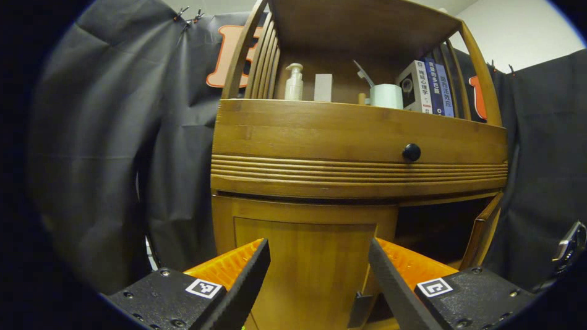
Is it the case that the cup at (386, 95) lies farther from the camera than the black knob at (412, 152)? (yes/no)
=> Yes.
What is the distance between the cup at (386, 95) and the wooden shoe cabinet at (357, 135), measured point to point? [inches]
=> Approximately 8.6 inches.
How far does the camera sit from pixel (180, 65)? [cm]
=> Pixel (180, 65) sits about 61.9 centimetres away.
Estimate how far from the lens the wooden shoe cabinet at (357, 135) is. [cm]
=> Looks like 24.6 centimetres.
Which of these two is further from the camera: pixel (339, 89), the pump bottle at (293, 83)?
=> Farther: pixel (339, 89)
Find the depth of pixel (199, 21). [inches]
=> Estimated at 25.0 inches.
